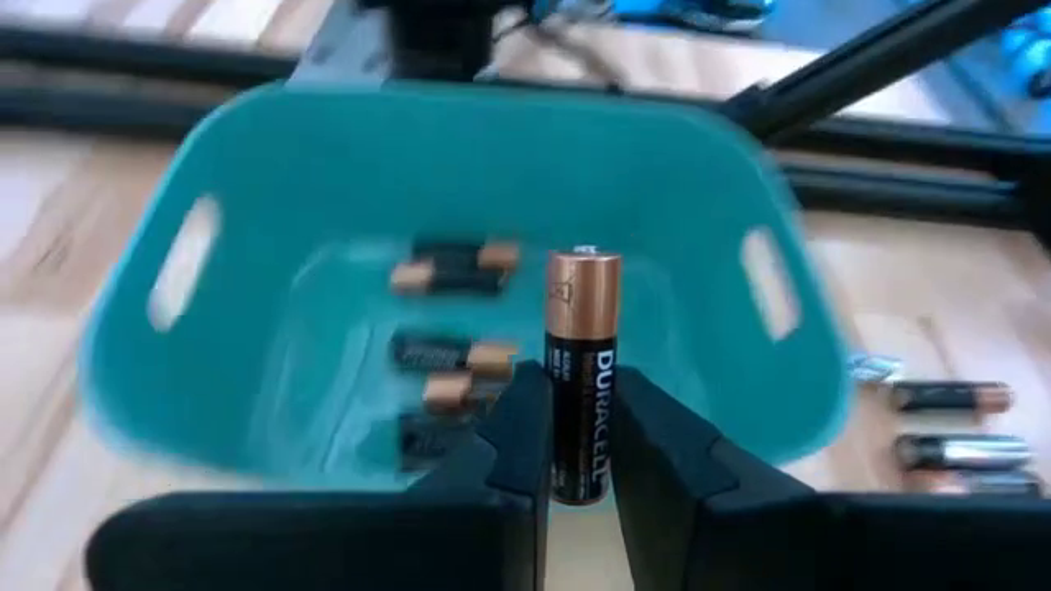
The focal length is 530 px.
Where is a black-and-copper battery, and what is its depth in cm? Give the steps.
Location: (582, 370)
Edges: (572, 505), (585, 249)
Size in pixels = √((585 − 572)² + (505 − 249)²) = 256 px
Actual size ≈ 4.6 cm
Distance from the camera = focal length × actual size ÷ size in pixels = 530 × 4.6 ÷ 256 = 9.5 cm
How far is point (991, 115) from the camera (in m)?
0.356
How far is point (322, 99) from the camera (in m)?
0.204
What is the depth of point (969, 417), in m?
0.240
